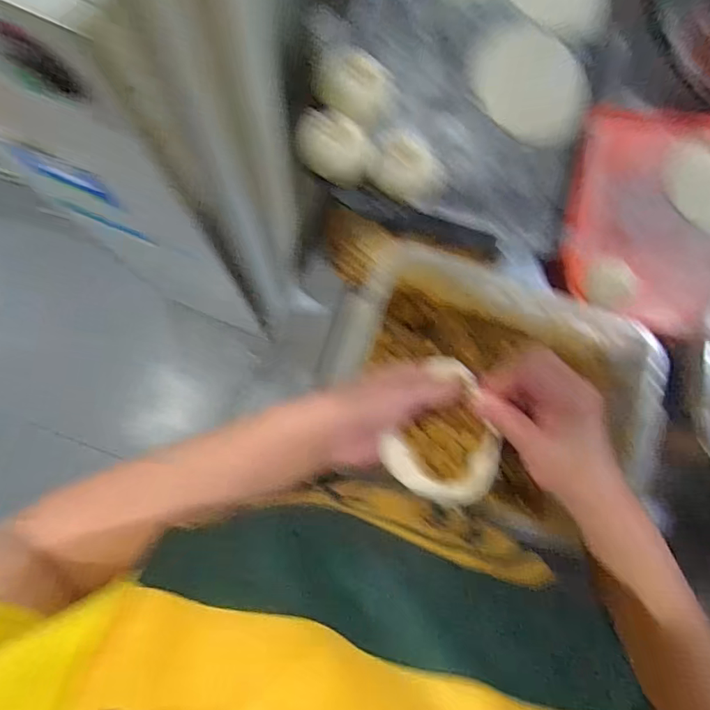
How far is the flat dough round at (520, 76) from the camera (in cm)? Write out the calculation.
Opposite edges: (527, 21), (527, 144)
Real size ~ 13.7 cm
Apparent size = 144 - 21 = 123 px
Focal length ~ 470 px
Distance from the camera = focal length * real size / apparent size = 470 * 13.7 / 123 = 52.3 cm
